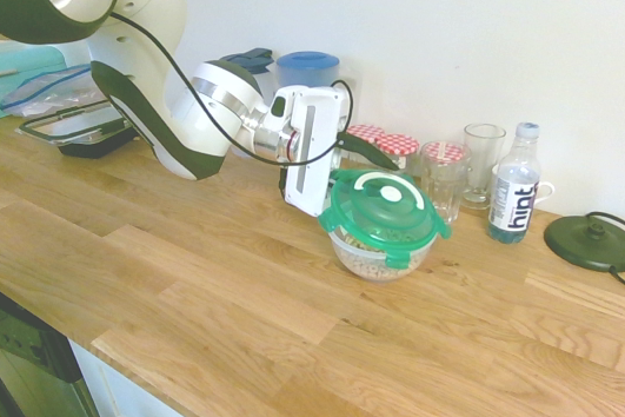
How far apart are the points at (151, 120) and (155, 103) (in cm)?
2.2
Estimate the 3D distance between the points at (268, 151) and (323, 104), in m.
0.11
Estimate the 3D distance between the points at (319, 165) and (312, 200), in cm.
6.1
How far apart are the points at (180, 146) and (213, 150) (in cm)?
5.6
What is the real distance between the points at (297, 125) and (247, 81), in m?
0.09
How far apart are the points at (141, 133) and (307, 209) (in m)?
0.27
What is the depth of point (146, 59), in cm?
47.3
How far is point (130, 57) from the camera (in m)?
0.46
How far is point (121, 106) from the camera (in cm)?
52.0
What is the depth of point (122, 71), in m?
0.47
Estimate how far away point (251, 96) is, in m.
0.67
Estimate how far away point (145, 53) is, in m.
0.47
